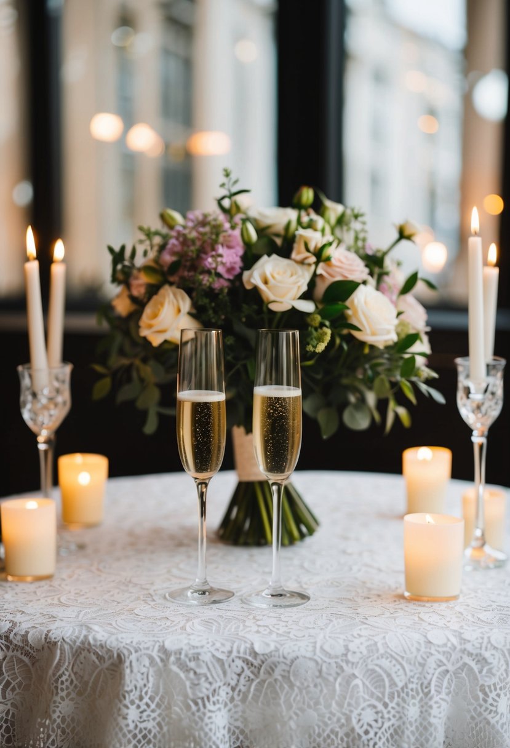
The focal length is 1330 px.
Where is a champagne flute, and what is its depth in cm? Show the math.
Position in the image: (277, 440)
Opposite edges: (275, 606), (277, 330)
Apparent size = √((277 - 275)² + (606 - 330)²) = 276 px
Real size ≈ 22.5 cm
Distance from the camera = focal length · real size / apparent size = 1330 · 22.5 / 276 = 108.4 cm
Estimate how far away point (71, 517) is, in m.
1.37
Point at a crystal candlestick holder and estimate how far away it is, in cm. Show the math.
Position in the image: (479, 422)
Opposite edges: (466, 357), (481, 568)
Apparent size = √((481 - 466)² + (568 - 357)²) = 212 px
Real size ≈ 19.7 cm
Distance from the camera = focal length · real size / apparent size = 1330 · 19.7 / 212 = 123.6 cm
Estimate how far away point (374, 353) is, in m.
1.27
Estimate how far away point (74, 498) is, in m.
1.37
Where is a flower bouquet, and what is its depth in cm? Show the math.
Position in the image: (257, 295)
Opposite edges: (114, 280), (434, 373)
Apparent size = √((434 - 114)² + (373 - 280)²) = 333 px
Real size ≈ 32.2 cm
Distance from the camera = focal length · real size / apparent size = 1330 · 32.2 / 333 = 128.6 cm
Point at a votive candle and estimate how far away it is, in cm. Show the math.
Position in the image: (433, 557)
Opposite edges: (433, 514), (433, 601)
Apparent size = 601 - 514 = 87 px
Real size ≈ 7.4 cm
Distance from the camera = focal length · real size / apparent size = 1330 · 7.4 / 87 = 113.1 cm
